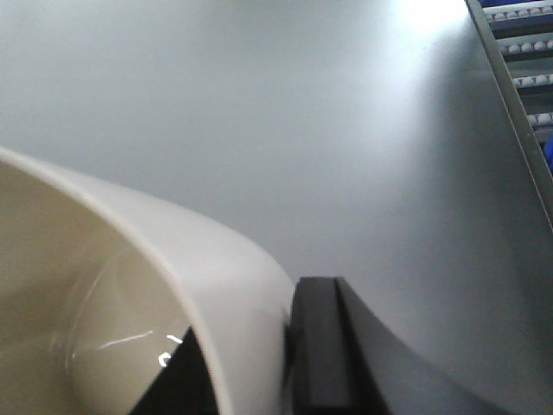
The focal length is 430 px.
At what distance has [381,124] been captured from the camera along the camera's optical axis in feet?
4.54

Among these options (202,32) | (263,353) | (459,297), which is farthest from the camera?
(202,32)

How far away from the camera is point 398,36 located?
1.62 meters

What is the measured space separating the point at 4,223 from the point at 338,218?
42.97 inches

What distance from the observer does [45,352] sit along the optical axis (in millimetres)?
156

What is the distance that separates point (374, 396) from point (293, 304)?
0.04 metres

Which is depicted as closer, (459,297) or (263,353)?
(263,353)

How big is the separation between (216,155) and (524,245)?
2.967 ft

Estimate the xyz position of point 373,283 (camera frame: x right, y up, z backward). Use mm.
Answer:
(239, -224, -1086)

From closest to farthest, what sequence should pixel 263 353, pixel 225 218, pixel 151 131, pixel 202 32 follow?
pixel 263 353 < pixel 225 218 < pixel 151 131 < pixel 202 32

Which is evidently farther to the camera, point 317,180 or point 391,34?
point 391,34

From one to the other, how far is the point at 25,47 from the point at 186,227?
209.7cm

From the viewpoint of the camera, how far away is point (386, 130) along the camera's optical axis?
1368 mm

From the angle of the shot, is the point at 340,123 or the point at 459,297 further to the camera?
the point at 340,123

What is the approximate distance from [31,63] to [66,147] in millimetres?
549

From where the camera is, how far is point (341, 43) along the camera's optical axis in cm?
163.3

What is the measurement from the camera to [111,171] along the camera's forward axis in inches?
54.46

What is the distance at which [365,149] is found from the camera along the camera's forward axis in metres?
1.33

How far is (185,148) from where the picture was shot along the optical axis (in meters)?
1.41

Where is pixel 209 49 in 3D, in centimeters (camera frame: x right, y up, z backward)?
(-27.2, 56.9, -169.2)

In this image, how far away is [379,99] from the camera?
56.89 inches

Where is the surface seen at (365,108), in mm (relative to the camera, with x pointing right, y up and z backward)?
(287, 286, -1431)

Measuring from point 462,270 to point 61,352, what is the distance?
42.35 inches
